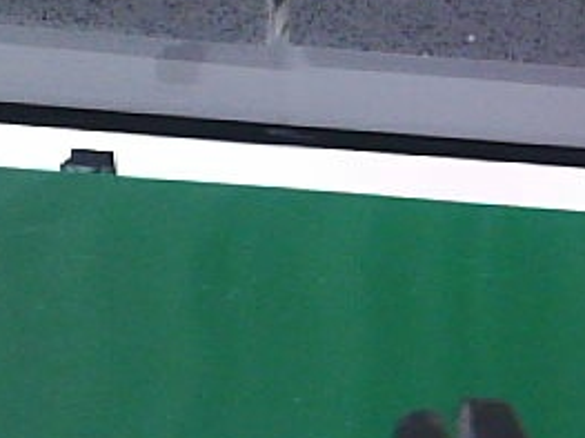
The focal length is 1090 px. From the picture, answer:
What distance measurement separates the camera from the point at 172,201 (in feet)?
1.255

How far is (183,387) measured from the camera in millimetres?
296

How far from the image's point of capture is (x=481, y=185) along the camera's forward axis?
0.535 m

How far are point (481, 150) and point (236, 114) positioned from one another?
13.0 cm

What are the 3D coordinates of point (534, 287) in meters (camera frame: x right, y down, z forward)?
(0.074, 0.021, 0.331)

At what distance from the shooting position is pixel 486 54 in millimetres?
521

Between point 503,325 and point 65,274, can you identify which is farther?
point 65,274

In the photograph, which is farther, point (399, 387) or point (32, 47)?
point (32, 47)

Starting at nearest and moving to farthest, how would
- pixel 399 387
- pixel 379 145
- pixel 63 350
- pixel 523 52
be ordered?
pixel 399 387, pixel 63 350, pixel 523 52, pixel 379 145

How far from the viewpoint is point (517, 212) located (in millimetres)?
371

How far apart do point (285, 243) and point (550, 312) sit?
89 mm

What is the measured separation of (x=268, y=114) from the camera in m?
0.580

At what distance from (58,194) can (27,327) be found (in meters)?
0.078

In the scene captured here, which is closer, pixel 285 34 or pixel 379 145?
pixel 285 34

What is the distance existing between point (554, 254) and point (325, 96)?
241 mm

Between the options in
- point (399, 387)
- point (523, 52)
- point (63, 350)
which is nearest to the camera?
point (399, 387)

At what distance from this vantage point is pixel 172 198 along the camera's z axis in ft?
1.260

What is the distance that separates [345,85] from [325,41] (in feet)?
0.104

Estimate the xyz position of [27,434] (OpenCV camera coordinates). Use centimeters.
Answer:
(-6.4, 5.3, 28.3)

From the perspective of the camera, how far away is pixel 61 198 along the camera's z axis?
38.5cm

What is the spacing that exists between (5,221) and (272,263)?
91 millimetres

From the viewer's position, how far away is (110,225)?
369 mm

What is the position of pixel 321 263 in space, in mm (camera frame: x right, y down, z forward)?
(9, 14, 346)
